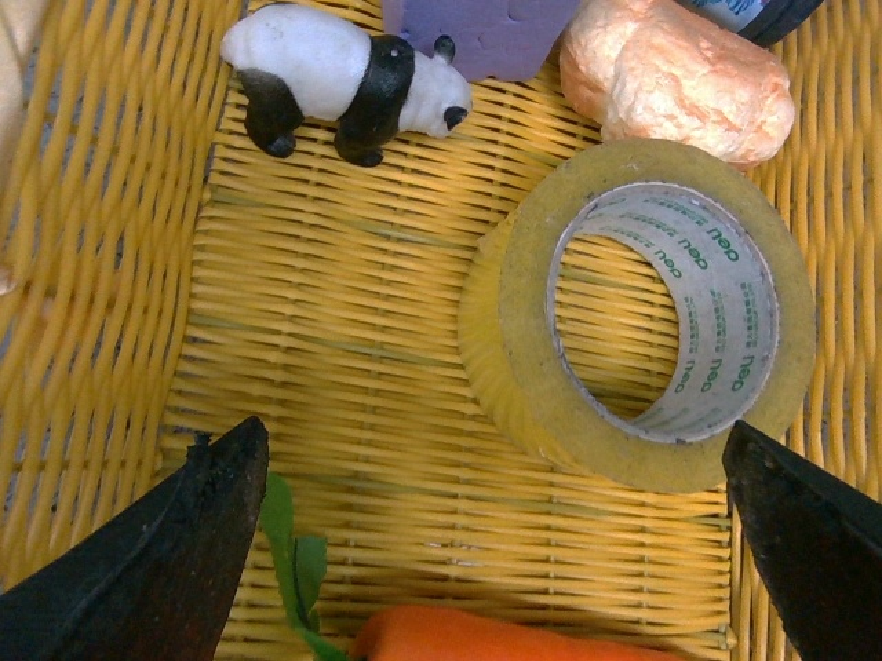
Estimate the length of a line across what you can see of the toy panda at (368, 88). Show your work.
Physical span ~ 7.4 cm
Edges: (237, 76), (472, 99)
Span in pixels = sqrt((472 - 237)**2 + (99 - 76)**2) = 236 px
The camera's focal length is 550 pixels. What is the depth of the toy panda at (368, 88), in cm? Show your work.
Distance from the camera = focal length * physical span / span in pixels = 550 * 7.4 / 236 = 17.2 cm
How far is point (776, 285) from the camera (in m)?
0.176
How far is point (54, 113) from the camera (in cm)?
13.1
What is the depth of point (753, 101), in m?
0.187
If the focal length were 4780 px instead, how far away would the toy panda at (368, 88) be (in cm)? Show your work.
Distance from the camera = focal length * physical span / span in pixels = 4780 * 7.4 / 236 = 149.9 cm
